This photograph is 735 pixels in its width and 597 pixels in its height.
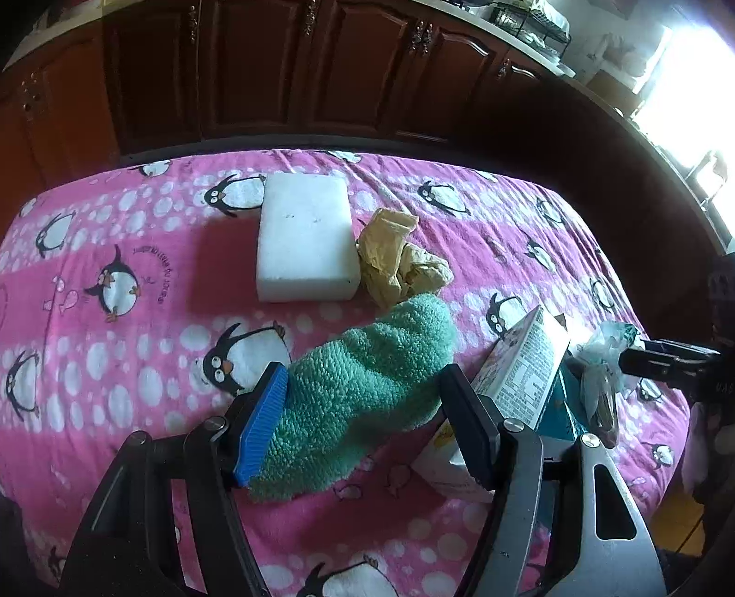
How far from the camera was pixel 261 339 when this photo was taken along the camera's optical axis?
15.4 cm

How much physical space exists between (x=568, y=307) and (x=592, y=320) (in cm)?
4.7

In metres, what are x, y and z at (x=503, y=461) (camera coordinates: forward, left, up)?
(0.063, -0.038, -0.045)

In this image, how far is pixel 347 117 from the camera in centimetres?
101.9

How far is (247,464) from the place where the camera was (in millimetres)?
65

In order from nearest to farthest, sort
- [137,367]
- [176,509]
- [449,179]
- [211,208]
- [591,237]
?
[176,509] → [137,367] → [211,208] → [449,179] → [591,237]

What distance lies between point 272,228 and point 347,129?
3.772ft

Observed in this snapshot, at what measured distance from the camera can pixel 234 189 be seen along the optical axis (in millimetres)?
201

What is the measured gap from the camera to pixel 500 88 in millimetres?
963

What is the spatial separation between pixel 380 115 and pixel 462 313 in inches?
45.75

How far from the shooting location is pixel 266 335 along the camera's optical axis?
6.12 inches

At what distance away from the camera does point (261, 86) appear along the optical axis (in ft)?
2.574

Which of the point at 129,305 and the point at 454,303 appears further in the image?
the point at 454,303

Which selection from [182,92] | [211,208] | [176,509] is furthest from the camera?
[182,92]

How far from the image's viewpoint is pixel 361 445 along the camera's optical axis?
110 millimetres

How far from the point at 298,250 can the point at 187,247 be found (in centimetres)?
8.7

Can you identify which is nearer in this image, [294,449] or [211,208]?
[294,449]

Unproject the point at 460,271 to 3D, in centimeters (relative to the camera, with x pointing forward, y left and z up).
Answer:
(22.0, -7.4, 2.2)

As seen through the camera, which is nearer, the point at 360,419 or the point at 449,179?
the point at 360,419

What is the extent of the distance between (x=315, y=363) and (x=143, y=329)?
0.116m

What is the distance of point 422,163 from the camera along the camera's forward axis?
294 mm

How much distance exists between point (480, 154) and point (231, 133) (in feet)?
4.125

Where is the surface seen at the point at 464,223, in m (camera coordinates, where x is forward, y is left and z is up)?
(0.253, -0.092, 0.071)
